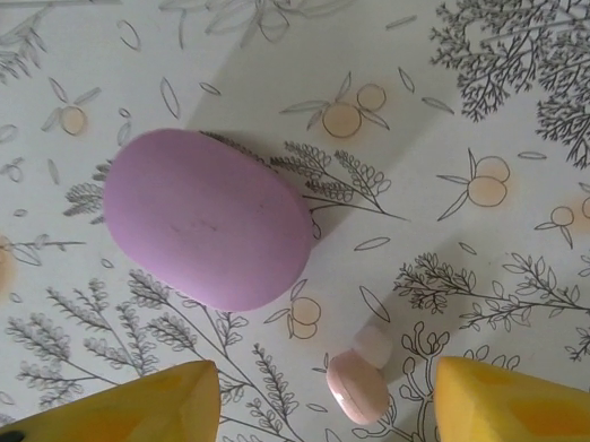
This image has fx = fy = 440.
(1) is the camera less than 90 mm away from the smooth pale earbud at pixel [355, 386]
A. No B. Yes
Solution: A
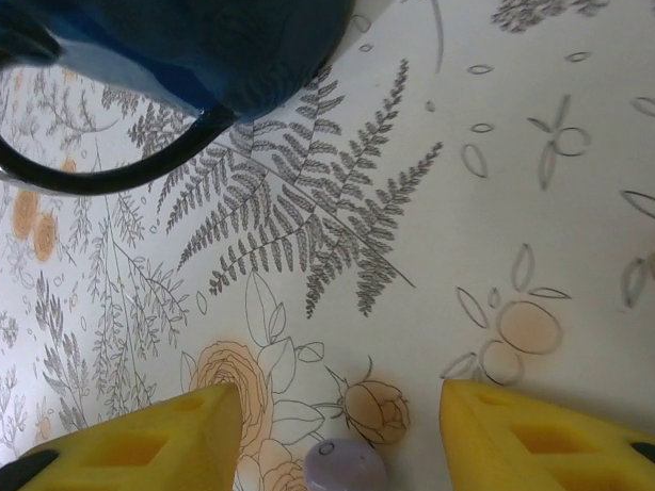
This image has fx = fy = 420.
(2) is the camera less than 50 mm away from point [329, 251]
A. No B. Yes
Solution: A
